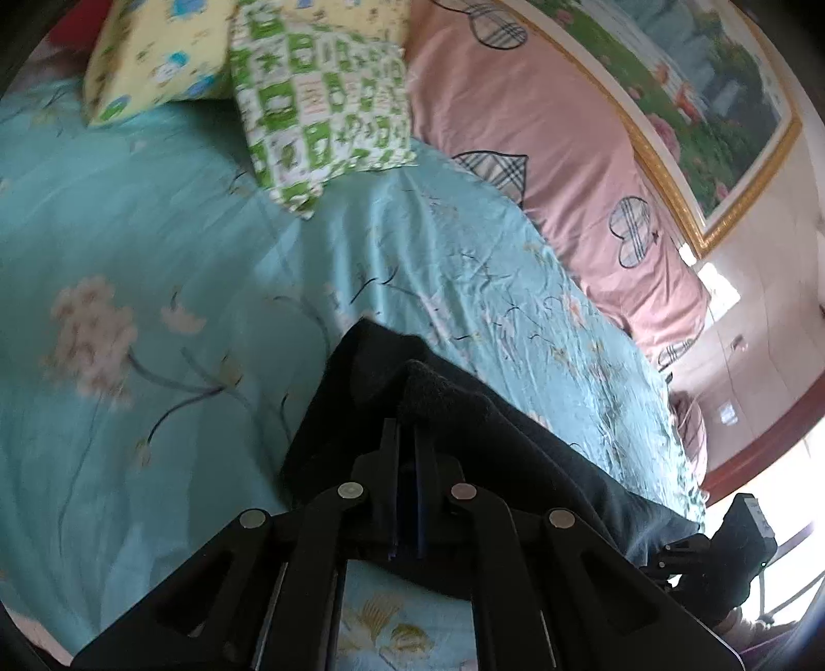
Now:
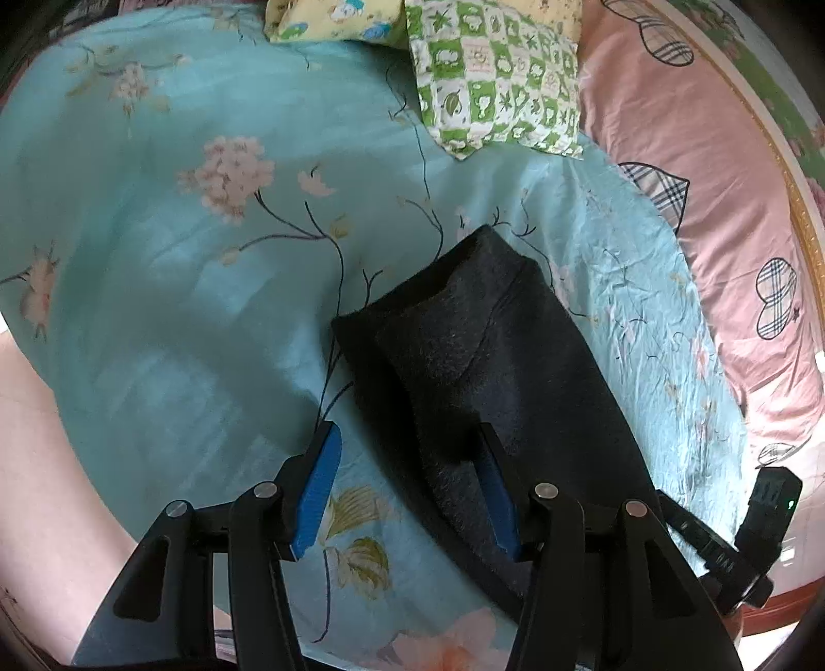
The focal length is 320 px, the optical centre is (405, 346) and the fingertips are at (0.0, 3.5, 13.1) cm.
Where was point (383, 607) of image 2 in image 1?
[437, 657]
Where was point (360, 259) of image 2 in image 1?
[262, 396]
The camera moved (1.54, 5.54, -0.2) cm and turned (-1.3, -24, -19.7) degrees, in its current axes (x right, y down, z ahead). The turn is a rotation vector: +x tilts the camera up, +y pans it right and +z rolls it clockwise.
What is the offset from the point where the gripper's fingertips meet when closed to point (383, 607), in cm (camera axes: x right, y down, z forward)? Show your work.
Match in image 1: (437, 657)
Lens distortion: too large to triangulate
Depth by eye ≈ 11.5 cm
Right of the camera ≈ -1.1 cm
Down from the camera ≈ 12.5 cm
From the fingertips = (right, down, depth) - fingertips = (-1.1, 12.5, 11.5) - (0.0, 3.5, 13.1) = (-1.1, 9.0, -1.6) cm
If I closed now, would that point be between the fingertips? no
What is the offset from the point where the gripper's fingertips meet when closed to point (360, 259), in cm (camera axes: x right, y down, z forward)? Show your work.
Match in image 1: (262, 396)
Lens distortion: small
Corrected for the turn = (262, 396) rotated by (1.3, 24, 19.7) degrees = (396, 360)
Shift in y = 360 - 259 = 101 px
Pixels from centre = 360 - 346 = 14 px
Depth = (focal length · move down - pixels from centre · move ahead) / shift = (320 · 5.54 - 14 · (-0.2)) / 101 = (1772.8 - (-2.8)) / 101 = 1775.6 / 101 = 17.6 cm
Right of the camera ≈ -2.6 cm
Down from the camera ≈ -4.9 cm
From the fingertips = (right, down, depth) - fingertips = (-2.6, -4.9, 17.6) - (0.0, 3.5, 13.1) = (-2.6, -8.4, 4.5) cm
If I closed now, would that point be between the fingertips? no
